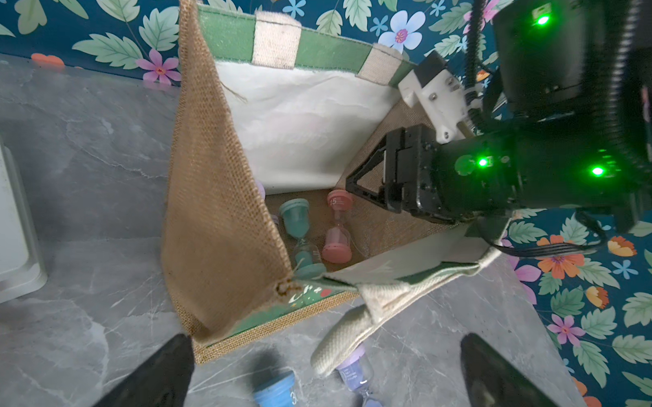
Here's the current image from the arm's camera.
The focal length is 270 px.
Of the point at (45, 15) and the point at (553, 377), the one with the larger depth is the point at (553, 377).
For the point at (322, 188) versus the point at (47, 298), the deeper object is the point at (322, 188).
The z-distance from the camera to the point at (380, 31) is 46.2 cm.
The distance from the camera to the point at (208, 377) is 28.2 cm.
